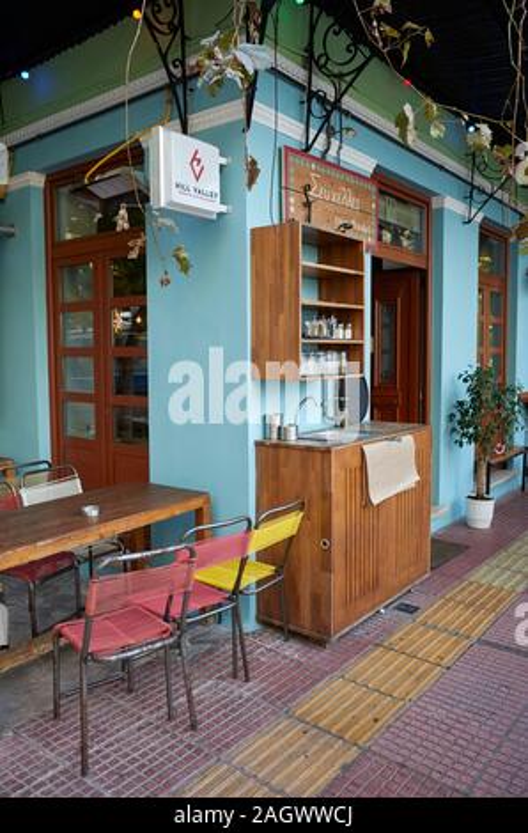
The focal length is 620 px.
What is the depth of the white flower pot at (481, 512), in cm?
542.6
